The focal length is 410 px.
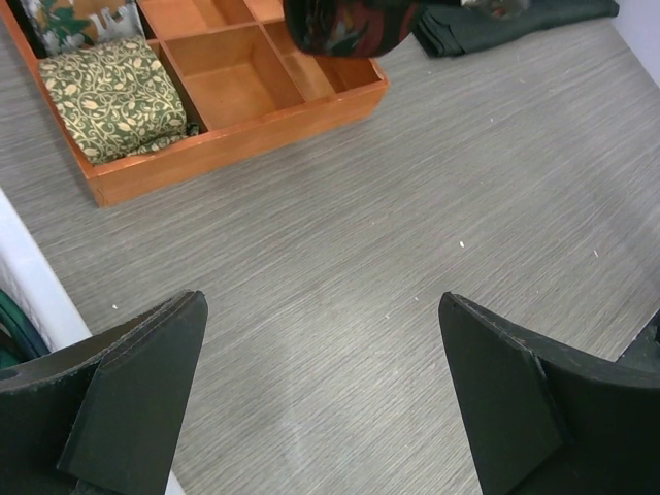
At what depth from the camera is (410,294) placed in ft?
1.177

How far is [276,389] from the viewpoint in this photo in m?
0.295

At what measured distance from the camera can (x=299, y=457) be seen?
0.286m

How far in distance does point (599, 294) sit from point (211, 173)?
424mm

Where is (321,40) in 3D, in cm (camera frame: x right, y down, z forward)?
(-0.7, -15.3, 29.5)

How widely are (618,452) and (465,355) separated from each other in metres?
0.061

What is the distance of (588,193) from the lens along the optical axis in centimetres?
48.9

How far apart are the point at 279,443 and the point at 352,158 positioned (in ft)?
0.824

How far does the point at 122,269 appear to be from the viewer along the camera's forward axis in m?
0.285

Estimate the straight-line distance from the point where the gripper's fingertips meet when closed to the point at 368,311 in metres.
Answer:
0.197

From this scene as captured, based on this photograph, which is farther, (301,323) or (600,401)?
(301,323)

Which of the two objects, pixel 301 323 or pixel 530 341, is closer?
pixel 530 341

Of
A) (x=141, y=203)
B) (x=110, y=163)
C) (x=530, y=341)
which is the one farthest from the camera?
(x=141, y=203)

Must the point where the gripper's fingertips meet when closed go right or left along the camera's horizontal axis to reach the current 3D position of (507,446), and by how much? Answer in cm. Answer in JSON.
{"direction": "right", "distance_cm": 4.5}

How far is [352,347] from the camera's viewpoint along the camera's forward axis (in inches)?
12.79

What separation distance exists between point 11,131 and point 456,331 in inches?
13.08

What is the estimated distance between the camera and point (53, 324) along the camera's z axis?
0.172 meters

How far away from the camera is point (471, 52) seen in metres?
0.486

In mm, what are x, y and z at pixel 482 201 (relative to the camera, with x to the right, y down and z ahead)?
(158, -51, 424)

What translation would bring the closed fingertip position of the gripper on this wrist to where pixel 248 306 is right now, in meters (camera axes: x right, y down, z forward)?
(-0.059, 0.025, 0.158)

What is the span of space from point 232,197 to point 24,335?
168mm

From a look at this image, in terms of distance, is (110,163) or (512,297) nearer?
(110,163)

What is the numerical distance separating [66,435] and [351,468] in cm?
26.7

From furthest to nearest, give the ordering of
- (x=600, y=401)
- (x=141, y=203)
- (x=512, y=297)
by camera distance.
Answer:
(x=512, y=297) → (x=141, y=203) → (x=600, y=401)

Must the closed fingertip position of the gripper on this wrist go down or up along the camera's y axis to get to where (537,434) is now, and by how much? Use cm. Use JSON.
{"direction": "down", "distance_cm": 1.9}

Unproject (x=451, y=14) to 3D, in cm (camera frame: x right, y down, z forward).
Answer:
(14.5, -28.3, 48.3)

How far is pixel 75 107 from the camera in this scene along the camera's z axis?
234 millimetres
